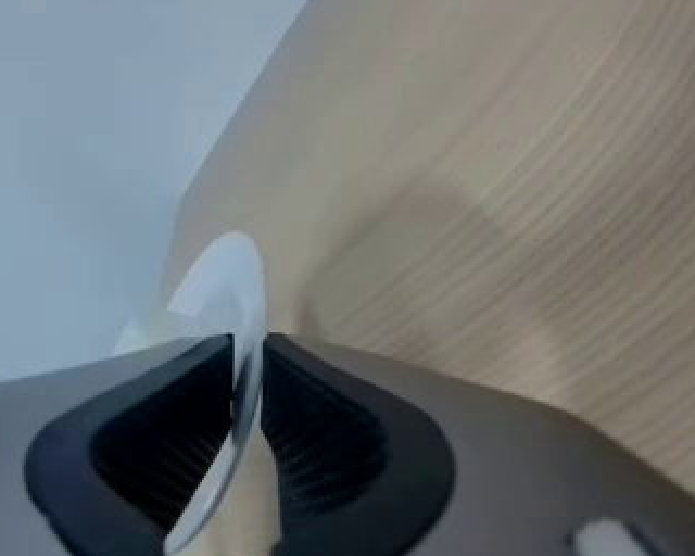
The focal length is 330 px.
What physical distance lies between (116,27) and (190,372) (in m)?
0.789

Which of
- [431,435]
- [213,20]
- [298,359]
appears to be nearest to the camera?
[431,435]

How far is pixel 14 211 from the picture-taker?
0.733m

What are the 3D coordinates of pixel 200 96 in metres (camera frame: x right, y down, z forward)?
(-0.321, -0.402, 0.608)

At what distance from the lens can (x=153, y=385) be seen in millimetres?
72

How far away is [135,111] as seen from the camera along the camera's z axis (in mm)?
598

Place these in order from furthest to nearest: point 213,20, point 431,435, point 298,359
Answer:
point 213,20
point 298,359
point 431,435

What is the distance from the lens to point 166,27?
475mm

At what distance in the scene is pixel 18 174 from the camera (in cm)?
64.2

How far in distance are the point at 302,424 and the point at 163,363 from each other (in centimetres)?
4.3

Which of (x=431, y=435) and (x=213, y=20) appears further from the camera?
(x=213, y=20)

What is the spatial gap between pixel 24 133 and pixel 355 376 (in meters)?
1.063

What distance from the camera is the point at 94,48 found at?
46.1cm

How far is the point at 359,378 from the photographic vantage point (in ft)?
0.291

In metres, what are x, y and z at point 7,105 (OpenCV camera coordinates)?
(-0.895, -0.408, 0.486)

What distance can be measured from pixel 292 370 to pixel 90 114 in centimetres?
87.6

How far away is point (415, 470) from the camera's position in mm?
60

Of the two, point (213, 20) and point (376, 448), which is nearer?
point (376, 448)

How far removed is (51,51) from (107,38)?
16.8 centimetres

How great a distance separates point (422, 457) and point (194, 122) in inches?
31.38

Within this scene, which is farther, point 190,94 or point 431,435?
point 190,94

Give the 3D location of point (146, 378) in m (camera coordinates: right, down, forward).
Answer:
(-0.047, 0.028, 0.073)

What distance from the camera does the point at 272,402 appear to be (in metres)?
0.109
